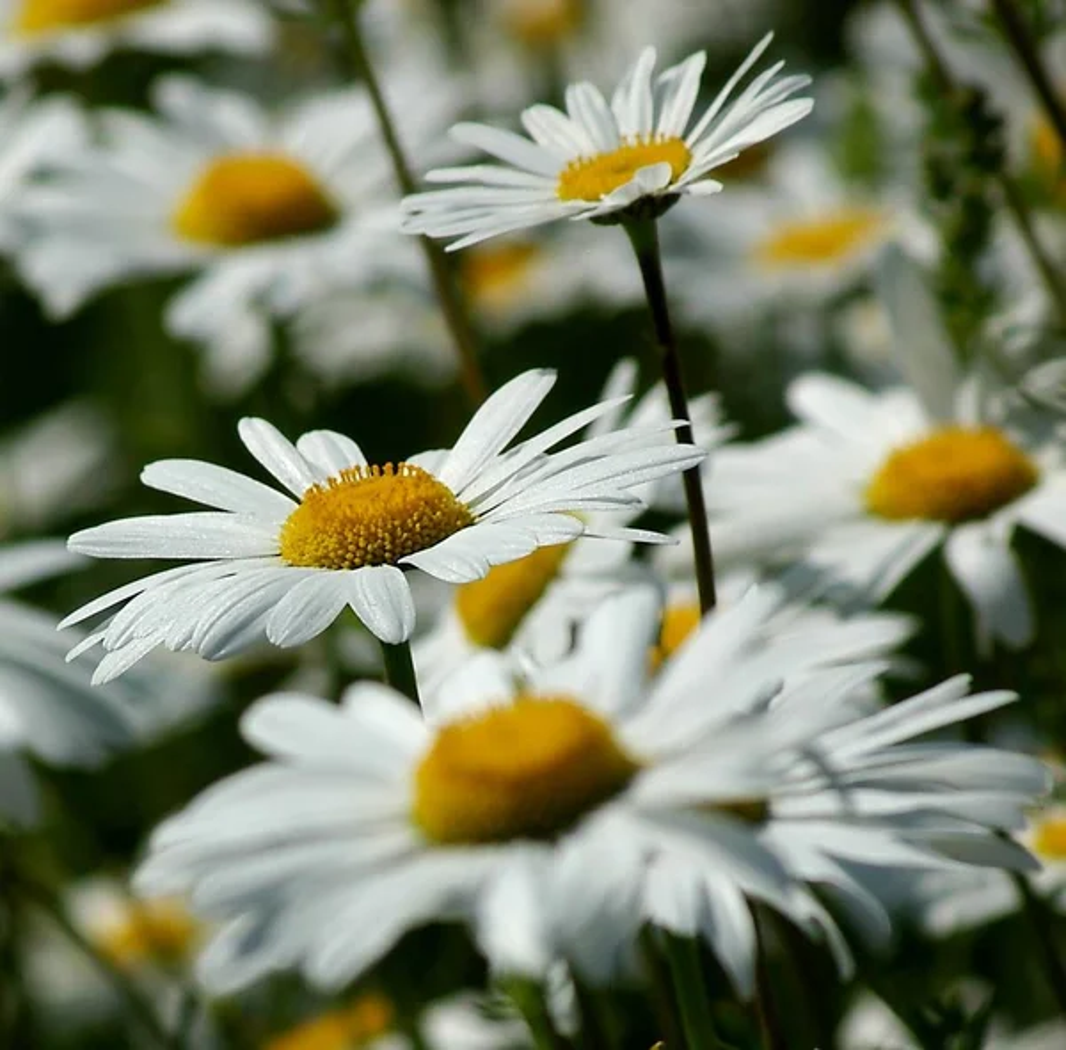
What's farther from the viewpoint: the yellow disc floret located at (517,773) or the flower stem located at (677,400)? the flower stem
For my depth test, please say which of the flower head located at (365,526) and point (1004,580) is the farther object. point (1004,580)
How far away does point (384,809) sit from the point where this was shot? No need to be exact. 0.23 m
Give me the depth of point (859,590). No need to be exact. 0.32 m
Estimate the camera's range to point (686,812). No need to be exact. 0.22 m
